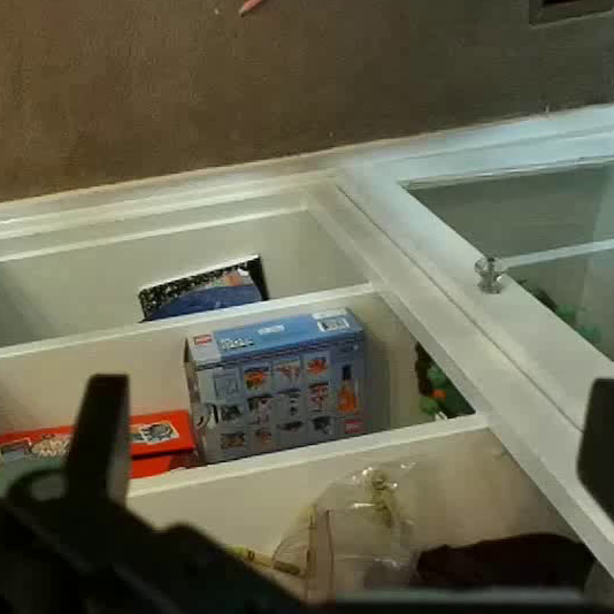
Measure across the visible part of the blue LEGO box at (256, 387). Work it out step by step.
Physical size: about 19.8 cm
Endpoints: (191, 401), (366, 366)
Size in the image = sqrt((366 - 191)^2 + (401 - 366)^2) = 178 px
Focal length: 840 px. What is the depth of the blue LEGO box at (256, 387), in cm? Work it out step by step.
Distance = focal length * physical size / size in the image = 840 * 19.8 / 178 = 93.4 cm
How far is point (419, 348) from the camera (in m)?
1.00
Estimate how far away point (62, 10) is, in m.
1.15
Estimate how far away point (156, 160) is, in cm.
127.6
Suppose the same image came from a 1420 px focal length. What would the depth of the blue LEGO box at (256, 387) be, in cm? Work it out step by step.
Distance = focal length * physical size / size in the image = 1420 * 19.8 / 178 = 158.0 cm
